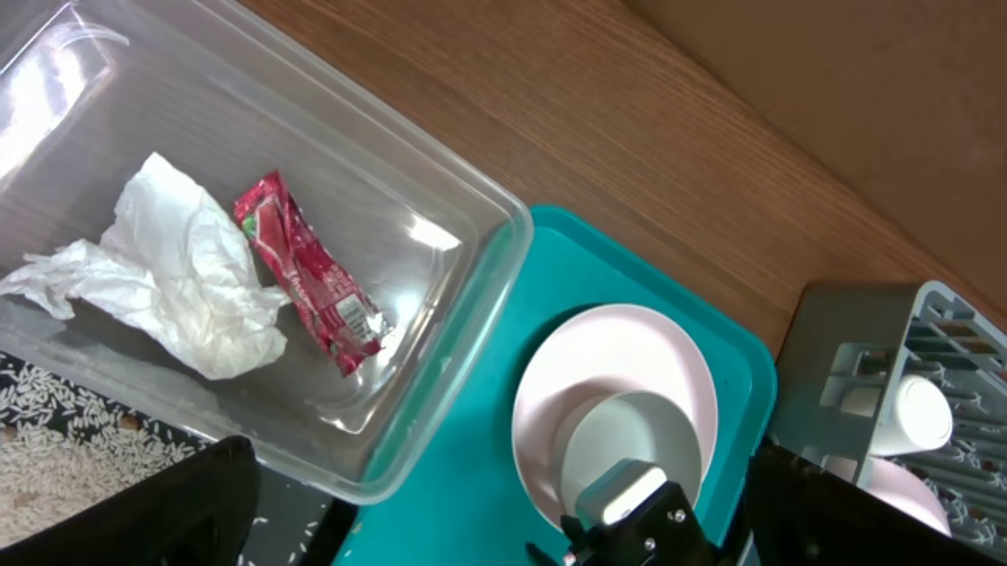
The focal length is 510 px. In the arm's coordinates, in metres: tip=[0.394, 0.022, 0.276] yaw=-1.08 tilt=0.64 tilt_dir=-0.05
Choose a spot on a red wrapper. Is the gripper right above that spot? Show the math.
Red wrapper: at (340, 315)
Going straight down, the gripper lands at: (360, 363)
Offset right in the picture ≈ -0.016 m
Offset up in the picture ≈ 0.032 m
Picture right, in the arm's axes = (cos(yaw), sin(yaw)) = (cos(-1.08), sin(-1.08)) = (0.471, -0.882)
Picture up, in the arm's axes = (-sin(yaw), cos(yaw)) = (0.882, 0.471)
Move = offset right × picture right + offset up × picture up = -0.016 × (0.471, -0.882) + 0.032 × (0.882, 0.471) = (0.021, 0.029) m
Goal = tip + move = (0.394, 0.022) + (0.021, 0.029) = (0.415, 0.051) m
Distance to move = √(0.021² + 0.029²) = 0.036 m
Lined up (within 0.02 m)? 0.036 ≥ 0.02, so no
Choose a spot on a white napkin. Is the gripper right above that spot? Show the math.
White napkin: at (165, 274)
Going straight down, the gripper lands at: (360, 363)
Offset right in the picture ≈ -0.111 m
Offset up in the picture ≈ 0.054 m
Picture right, in the arm's axes = (cos(yaw), sin(yaw)) = (cos(-1.08), sin(-1.08)) = (0.471, -0.882)
Picture up, in the arm's axes = (-sin(yaw), cos(yaw)) = (0.882, 0.471)
Move = offset right × picture right + offset up × picture up = -0.111 × (0.471, -0.882) + 0.054 × (0.882, 0.471) = (-0.005, 0.123) m
Goal = tip + move = (0.394, 0.022) + (-0.005, 0.123) = (0.389, 0.145) m
Distance to move = √((-0.005)² + 0.123²) = 0.123 m
Lined up (within 0.02 m)? 0.123 ≥ 0.02, so no
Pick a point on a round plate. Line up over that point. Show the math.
Round plate: at (617, 351)
Going straight down, the gripper lands at: (360, 363)
Offset right in the picture ≈ 0.203 m
Offset up in the picture ≈ 0.007 m
Picture right, in the arm's axes = (cos(yaw), sin(yaw)) = (cos(-1.08), sin(-1.08)) = (0.471, -0.882)
Picture up, in the arm's axes = (-sin(yaw), cos(yaw)) = (0.882, 0.471)
Move = offset right × picture right + offset up × picture up = 0.203 × (0.471, -0.882) + 0.007 × (0.882, 0.471) = (0.102, -0.176) m
Goal = tip + move = (0.394, 0.022) + (0.102, -0.176) = (0.496, -0.154) m
Distance to move = √(0.102² + (-0.176)²) = 0.203 m
Already lined up (within 0.02 m)? 0.203 ≥ 0.02, so no
